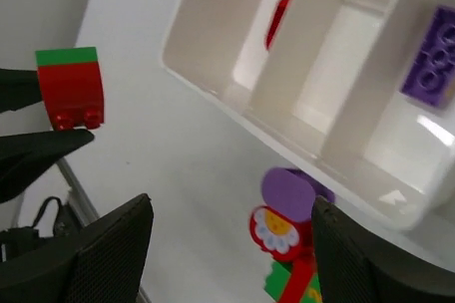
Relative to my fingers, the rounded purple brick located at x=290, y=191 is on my right.
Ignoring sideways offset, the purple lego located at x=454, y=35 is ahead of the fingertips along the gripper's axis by fifteen centimetres.
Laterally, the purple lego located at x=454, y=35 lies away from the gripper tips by fifteen centimetres right.
